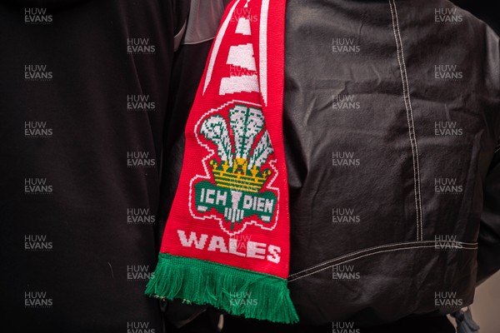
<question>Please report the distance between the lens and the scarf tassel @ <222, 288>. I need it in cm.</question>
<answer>113.6 cm</answer>
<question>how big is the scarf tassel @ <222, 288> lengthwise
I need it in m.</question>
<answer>0.185 m</answer>
